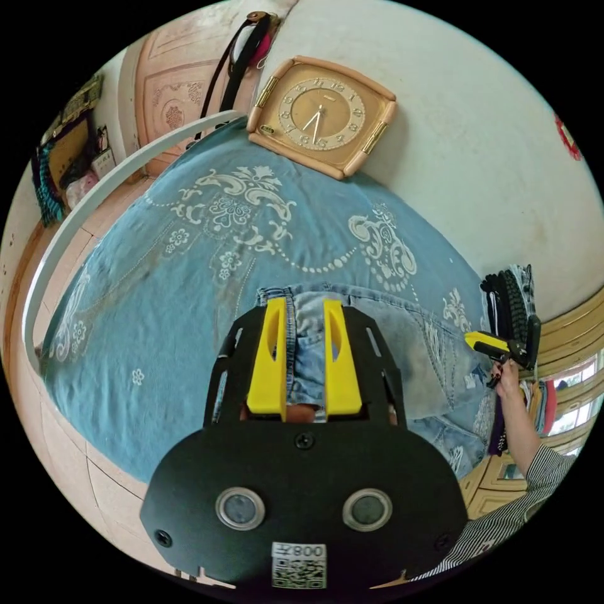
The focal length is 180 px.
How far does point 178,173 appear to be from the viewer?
31.6cm

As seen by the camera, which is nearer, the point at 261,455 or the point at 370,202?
the point at 261,455

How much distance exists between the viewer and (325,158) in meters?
0.479

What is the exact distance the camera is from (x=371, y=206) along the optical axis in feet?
1.718

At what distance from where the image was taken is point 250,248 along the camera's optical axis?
0.330m

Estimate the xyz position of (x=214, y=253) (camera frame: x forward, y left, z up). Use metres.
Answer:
(0.302, 0.171, 0.102)

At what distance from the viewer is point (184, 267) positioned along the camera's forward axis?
273 millimetres

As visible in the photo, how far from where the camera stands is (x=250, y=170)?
15.80 inches

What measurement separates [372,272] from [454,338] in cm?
42.1

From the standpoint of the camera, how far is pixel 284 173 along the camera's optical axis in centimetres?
43.7

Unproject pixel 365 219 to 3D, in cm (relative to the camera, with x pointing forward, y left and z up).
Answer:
(48.8, -18.6, 27.1)

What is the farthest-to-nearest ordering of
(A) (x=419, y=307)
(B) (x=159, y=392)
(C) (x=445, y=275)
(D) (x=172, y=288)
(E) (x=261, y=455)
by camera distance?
(C) (x=445, y=275) > (A) (x=419, y=307) > (D) (x=172, y=288) > (B) (x=159, y=392) > (E) (x=261, y=455)

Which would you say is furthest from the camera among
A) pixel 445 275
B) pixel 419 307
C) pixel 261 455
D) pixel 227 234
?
pixel 445 275

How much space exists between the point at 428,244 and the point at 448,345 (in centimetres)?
40.4

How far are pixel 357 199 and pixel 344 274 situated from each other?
12.54 inches

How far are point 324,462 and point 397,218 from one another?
72.8 cm

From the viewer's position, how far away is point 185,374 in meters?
0.225

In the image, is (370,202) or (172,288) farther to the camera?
(370,202)

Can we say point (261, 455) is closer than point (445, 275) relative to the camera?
Yes

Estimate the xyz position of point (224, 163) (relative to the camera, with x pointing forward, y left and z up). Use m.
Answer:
(0.378, 0.232, 0.417)

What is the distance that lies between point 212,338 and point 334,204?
0.464 meters

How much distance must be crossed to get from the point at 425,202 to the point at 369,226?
44.3cm

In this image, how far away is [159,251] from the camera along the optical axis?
261 millimetres
